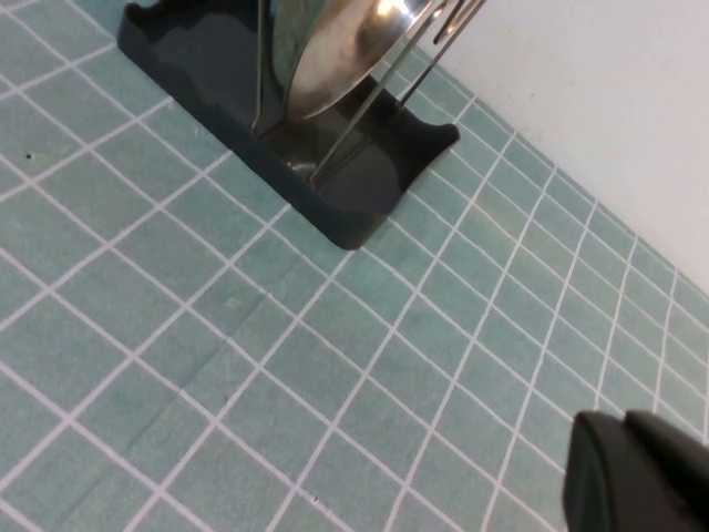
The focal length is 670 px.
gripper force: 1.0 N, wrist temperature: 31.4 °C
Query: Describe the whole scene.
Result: A green tiled surface with pale grout lines fills most of the view, meeting a plain whitish wall at the upper right. Near the top is a black tray-like holder with shiny metal utensils in it. A dark, blurry object, probably part of the gripper, shows at the lower right corner.
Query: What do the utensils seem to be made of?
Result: They seem to be made of shiny metal.
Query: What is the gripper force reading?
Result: The gripper force reads 1.0 N.
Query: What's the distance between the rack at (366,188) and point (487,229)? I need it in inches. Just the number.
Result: 4.1
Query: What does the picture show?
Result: A black holder with metal utensils stands on a green tiled surface with pale grout lines.
